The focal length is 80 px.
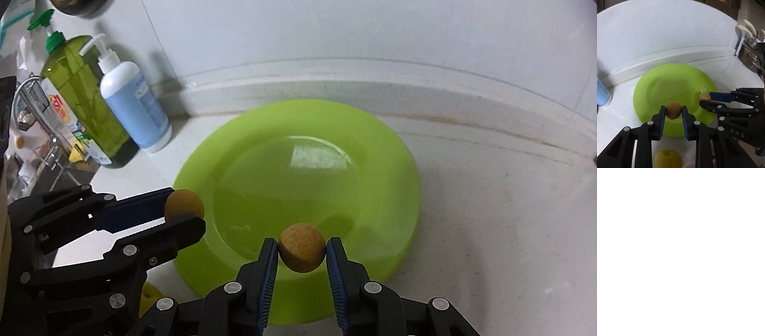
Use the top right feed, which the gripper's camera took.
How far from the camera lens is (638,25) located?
5.54 inches

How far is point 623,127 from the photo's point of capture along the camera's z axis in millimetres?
129

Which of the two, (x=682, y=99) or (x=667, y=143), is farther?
(x=682, y=99)

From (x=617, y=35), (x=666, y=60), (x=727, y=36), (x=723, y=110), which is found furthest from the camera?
(x=727, y=36)

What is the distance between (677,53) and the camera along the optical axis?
0.864 ft

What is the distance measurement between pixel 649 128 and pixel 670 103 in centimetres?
5.2

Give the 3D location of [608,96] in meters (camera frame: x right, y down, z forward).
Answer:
(-0.204, 0.034, 0.152)

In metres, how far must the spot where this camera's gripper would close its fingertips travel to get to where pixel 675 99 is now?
0.063

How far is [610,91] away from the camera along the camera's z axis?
18.6 cm

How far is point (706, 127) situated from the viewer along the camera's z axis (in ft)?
0.226

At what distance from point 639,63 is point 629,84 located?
7.3 centimetres

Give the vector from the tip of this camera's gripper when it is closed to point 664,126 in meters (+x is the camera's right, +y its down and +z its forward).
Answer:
(-0.019, 0.043, 0.010)

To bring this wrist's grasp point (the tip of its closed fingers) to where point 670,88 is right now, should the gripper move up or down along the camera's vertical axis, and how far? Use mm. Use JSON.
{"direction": "up", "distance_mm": 28}

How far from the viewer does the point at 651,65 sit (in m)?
0.238

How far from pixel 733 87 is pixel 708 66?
0.131m

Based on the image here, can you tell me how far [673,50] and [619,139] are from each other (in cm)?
27.0

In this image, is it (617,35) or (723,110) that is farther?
(617,35)

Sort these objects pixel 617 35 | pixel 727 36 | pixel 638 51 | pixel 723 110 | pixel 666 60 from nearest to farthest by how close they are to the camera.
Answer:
pixel 723 110 < pixel 617 35 < pixel 638 51 < pixel 666 60 < pixel 727 36

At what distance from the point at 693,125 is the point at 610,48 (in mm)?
255

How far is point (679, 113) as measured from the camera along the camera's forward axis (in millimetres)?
112

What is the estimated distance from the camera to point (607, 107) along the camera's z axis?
15.0 cm

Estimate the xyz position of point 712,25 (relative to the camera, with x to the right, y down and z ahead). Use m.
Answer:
(0.134, -0.235, 0.240)

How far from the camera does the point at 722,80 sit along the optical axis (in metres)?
0.265

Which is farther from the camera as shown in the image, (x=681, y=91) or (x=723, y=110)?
(x=681, y=91)

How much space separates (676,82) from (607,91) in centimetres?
20.9

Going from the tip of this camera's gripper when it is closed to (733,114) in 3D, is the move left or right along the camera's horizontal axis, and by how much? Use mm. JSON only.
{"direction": "right", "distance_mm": 80}

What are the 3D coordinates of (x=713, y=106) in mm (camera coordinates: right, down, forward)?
(54, 36, 121)
